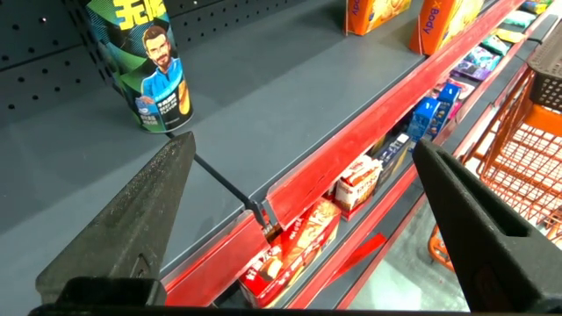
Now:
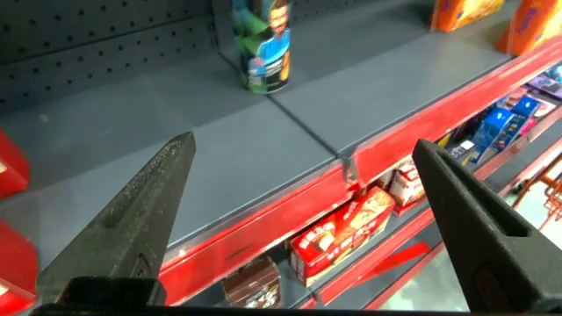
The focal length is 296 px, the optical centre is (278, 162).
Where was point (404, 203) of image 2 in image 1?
[351, 207]
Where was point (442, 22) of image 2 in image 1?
[355, 25]
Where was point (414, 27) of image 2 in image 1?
[330, 33]
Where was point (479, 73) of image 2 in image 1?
[395, 78]
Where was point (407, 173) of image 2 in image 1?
[348, 178]
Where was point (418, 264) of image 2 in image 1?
[377, 256]
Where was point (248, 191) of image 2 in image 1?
hidden
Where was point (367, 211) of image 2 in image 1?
[313, 225]
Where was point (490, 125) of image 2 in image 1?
[421, 115]
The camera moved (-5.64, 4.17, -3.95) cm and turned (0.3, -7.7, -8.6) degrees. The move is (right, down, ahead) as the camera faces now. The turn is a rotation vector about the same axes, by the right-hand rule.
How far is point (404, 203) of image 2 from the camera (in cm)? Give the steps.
Same point in image 1: (351, 207)
Lens distortion: small
With the camera's turn undone = (351, 207) rotated by (-0.3, 7.7, 8.6) degrees = (387, 224)
Disparity in y = 224 - 203 = 21 px
Pixels from centre = 224 - 162 = 62 px
Depth = (focal length * move down - pixels from centre * move ahead) / disparity = (296 * 4.17 - 62 * (-3.95)) / 21 = (1234.32 - (-244.9)) / 21 = 1479.22 / 21 = 70.4 cm
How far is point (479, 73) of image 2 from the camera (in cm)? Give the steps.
Same point in image 1: (395, 78)
Lens distortion: small
With the camera's turn undone = (395, 78) rotated by (-0.3, 7.7, 8.6) degrees = (456, 97)
Disparity in y = 97 - 73 = 24 px
Pixels from centre = 97 - 162 = -65 px
Depth = (focal length * move down - pixels from centre * move ahead) / disparity = (296 * 4.17 - (-65) * (-3.95)) / 24 = (1234.32 - 256.75) / 24 = 977.57 / 24 = 40.7 cm
